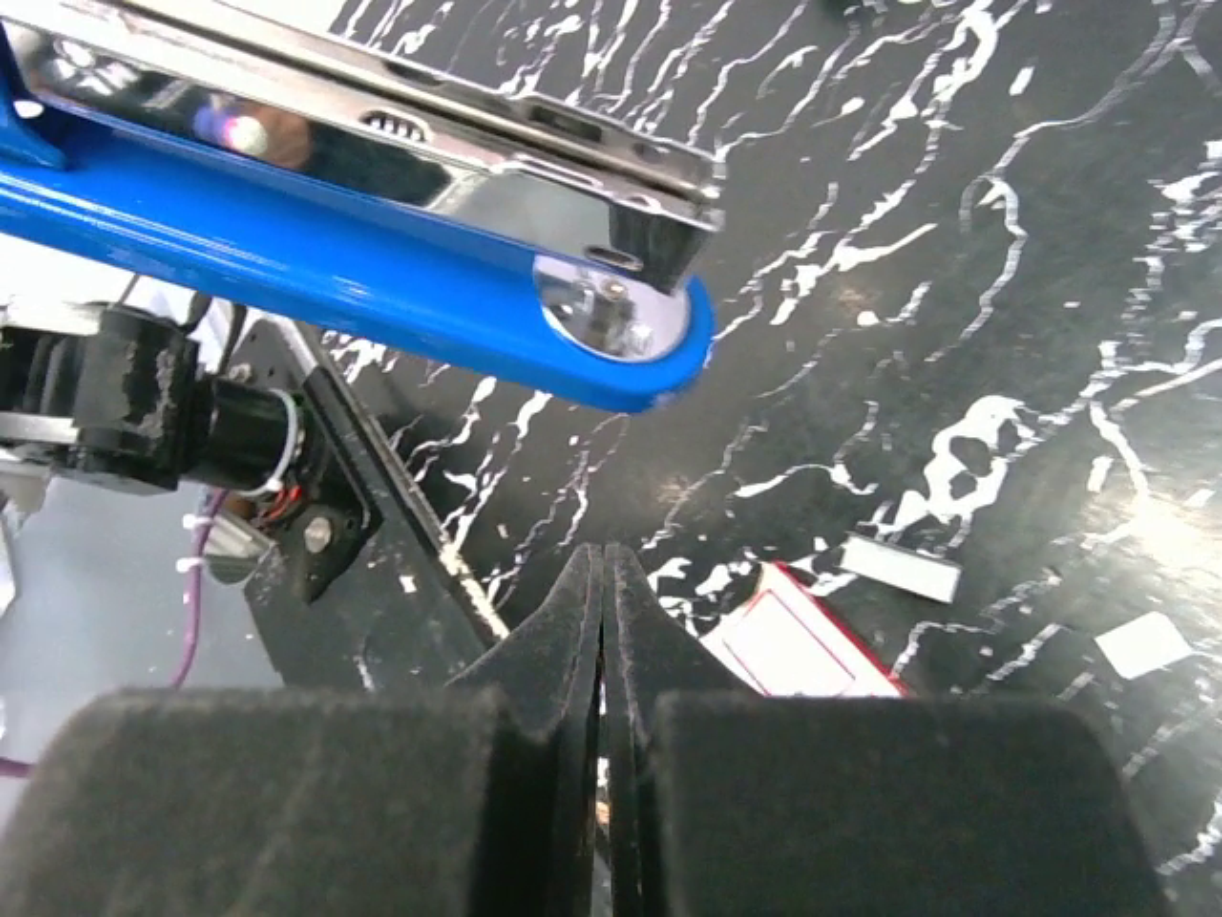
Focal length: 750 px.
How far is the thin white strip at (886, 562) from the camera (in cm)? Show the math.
True size ≈ 3.6 cm
Opposite edges: (846, 549), (954, 585)
Size in pixels = √((954 − 846)² + (585 − 549)²) = 114 px
Distance = focal length × true size / size in pixels = 750 × 3.6 / 114 = 23.7 cm
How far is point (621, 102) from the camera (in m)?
0.361
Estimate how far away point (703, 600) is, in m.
0.284
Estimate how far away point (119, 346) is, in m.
0.337
